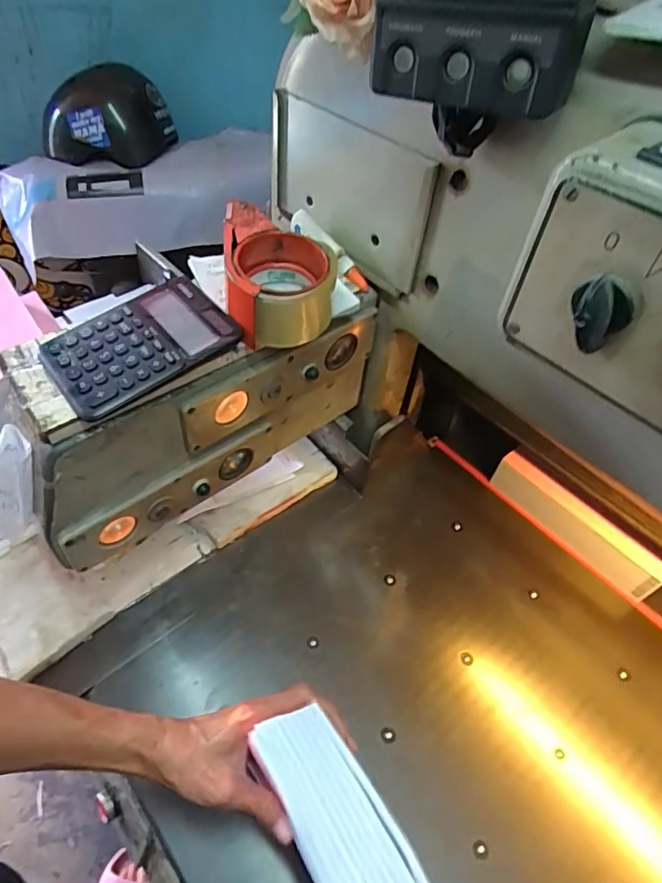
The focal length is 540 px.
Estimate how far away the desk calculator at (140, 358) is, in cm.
45.2
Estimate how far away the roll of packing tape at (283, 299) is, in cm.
47.1
